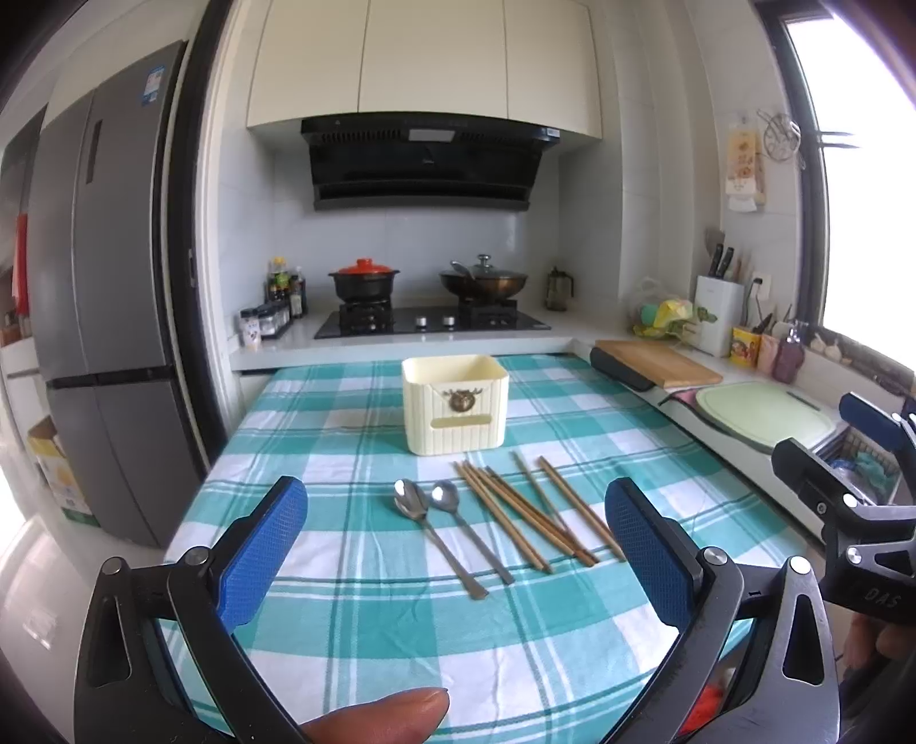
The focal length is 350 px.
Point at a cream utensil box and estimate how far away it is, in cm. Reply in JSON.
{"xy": [456, 399], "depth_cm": 51.8}
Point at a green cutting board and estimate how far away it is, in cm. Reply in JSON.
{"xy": [751, 401], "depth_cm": 54.9}
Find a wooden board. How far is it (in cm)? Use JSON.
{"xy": [653, 360], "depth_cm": 76.9}
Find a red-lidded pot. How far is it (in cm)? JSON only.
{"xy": [367, 280], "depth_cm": 108.2}
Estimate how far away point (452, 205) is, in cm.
129.3
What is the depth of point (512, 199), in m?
1.30
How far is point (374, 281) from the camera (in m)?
1.09
